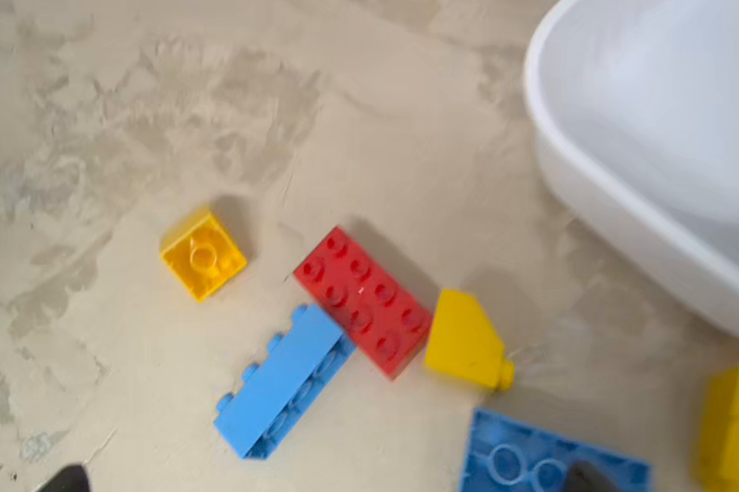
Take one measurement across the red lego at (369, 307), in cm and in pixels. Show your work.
Actual size ≈ 6.3 cm
Endpoints: (312, 251), (414, 350)
Size in pixels = √((414 − 312)² + (350 − 251)²) = 142 px
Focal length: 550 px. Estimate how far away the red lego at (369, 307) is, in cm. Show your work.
Depth = focal length × actual size / size in pixels = 550 × 6.3 / 142 = 24.4 cm
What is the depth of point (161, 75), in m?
0.356
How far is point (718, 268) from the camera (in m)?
0.179
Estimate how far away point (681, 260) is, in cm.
19.7
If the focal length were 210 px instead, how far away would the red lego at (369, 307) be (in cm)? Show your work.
Depth = focal length × actual size / size in pixels = 210 × 6.3 / 142 = 9.3 cm
